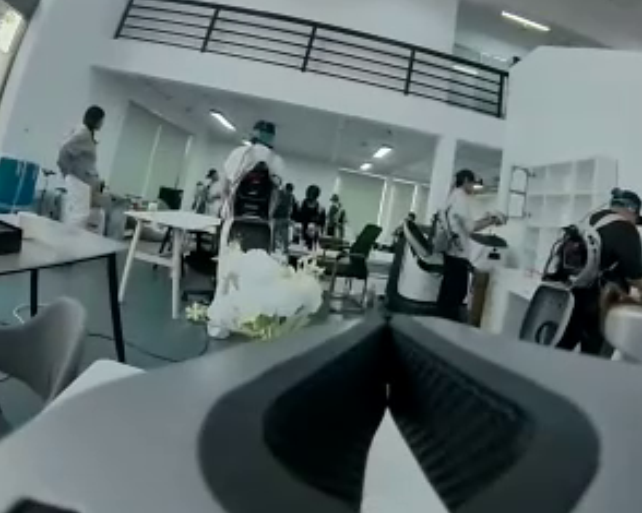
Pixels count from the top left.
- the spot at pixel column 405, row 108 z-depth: 12.7 ft
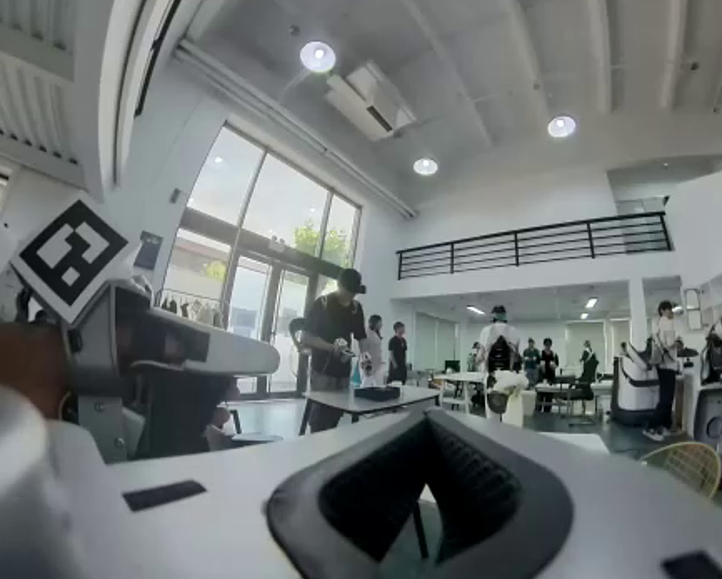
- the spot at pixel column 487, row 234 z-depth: 16.4 ft
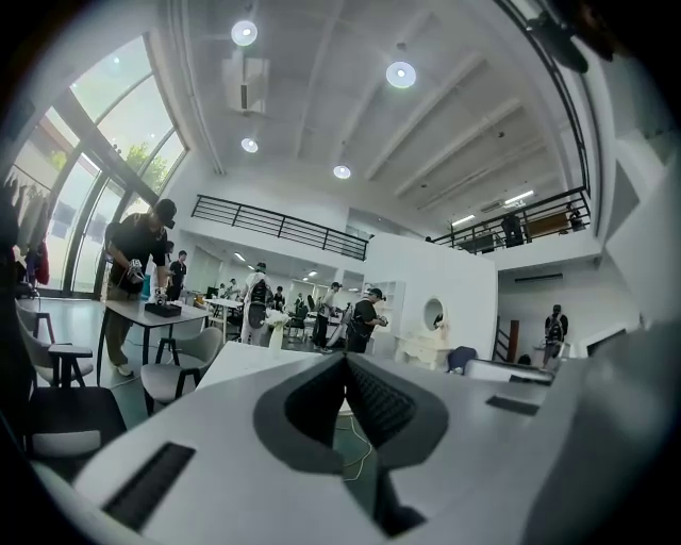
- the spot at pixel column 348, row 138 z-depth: 12.9 ft
